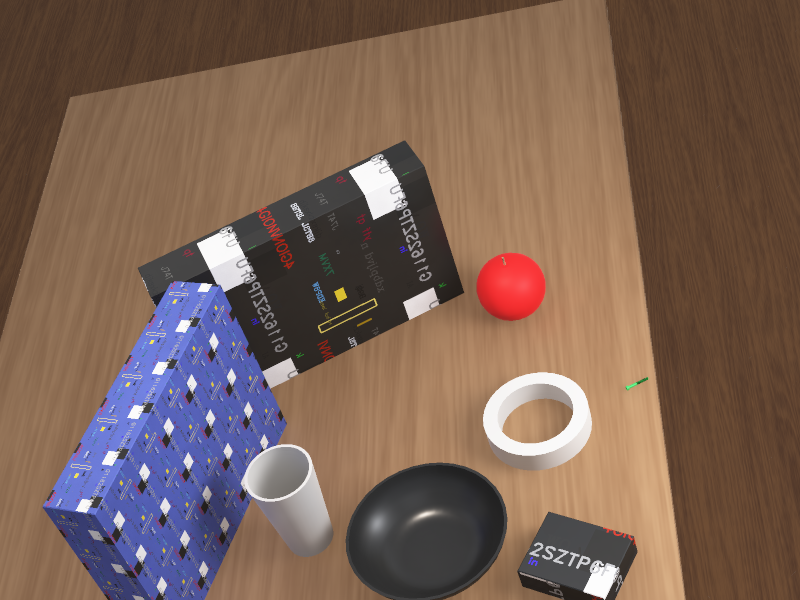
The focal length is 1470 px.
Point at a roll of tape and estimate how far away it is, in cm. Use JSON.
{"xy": [546, 449], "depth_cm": 141.8}
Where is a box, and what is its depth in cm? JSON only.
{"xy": [325, 263], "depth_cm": 152.2}
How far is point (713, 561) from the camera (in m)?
2.323
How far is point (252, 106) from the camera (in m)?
1.970
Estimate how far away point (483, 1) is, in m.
3.542
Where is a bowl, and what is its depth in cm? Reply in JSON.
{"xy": [426, 532], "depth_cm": 141.0}
